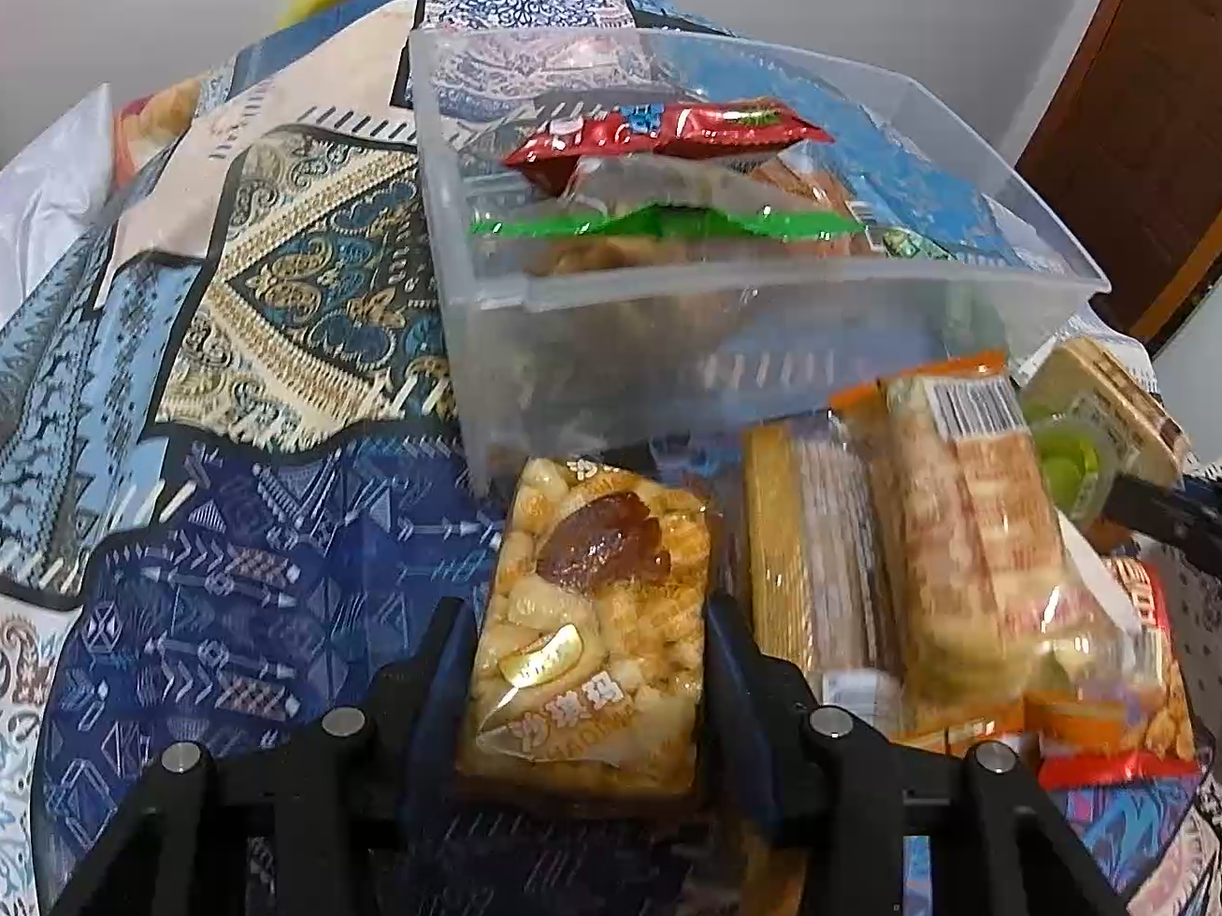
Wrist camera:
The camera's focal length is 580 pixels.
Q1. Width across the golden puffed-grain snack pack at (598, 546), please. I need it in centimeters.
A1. around 3.8 centimeters

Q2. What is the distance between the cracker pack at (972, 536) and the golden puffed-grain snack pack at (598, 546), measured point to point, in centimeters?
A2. around 7.3 centimeters

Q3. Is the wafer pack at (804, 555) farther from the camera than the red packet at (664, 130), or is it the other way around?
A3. the red packet

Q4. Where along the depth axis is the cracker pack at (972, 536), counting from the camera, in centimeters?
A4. around 9.3 centimeters

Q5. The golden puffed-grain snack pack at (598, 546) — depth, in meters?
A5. around 0.102 meters

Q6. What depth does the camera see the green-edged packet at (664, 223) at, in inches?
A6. around 4.3 inches

